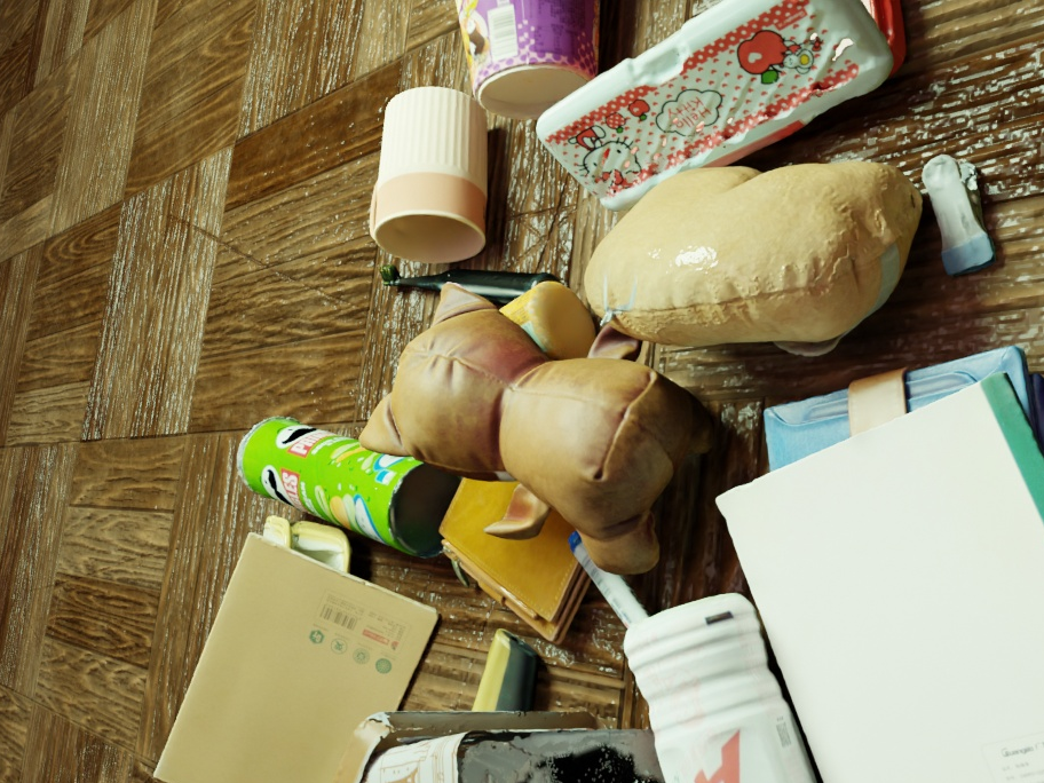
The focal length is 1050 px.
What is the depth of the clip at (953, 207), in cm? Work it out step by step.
Opposite edges: (944, 154), (973, 271)
Real size parallel to the image plane ≈ 5.7 cm
Size in pixels = √((973 − 944)² + (271 − 154)²) = 121 px
Depth = focal length × real size / size in pixels = 1050 × 5.7 / 121 = 49.5 cm
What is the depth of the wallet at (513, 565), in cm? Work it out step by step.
Opposite edges: (452, 500), (582, 601)
Real size parallel to the image plane ≈ 10.5 cm
Size in pixels = √((582 − 452)² + (601 − 500)²) = 165 px
Depth = focal length × real size / size in pixels = 1050 × 10.5 / 165 = 66.8 cm
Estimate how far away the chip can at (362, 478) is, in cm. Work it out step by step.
Opposite edges: (239, 444), (443, 518)
Real size parallel to the image plane ≈ 16.7 cm
Size in pixels = √((443 − 239)² + (518 − 444)²) = 217 px
Depth = focal length × real size / size in pixels = 1050 × 16.7 / 217 = 80.8 cm
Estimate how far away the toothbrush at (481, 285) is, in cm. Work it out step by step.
Opposite edges: (379, 272), (559, 281)
Real size parallel to the image plane ≈ 13.4 cm
Size in pixels = √((559 − 379)² + (281 − 272)²) = 180 px
Depth = focal length × real size / size in pixels = 1050 × 13.4 / 180 = 78.2 cm
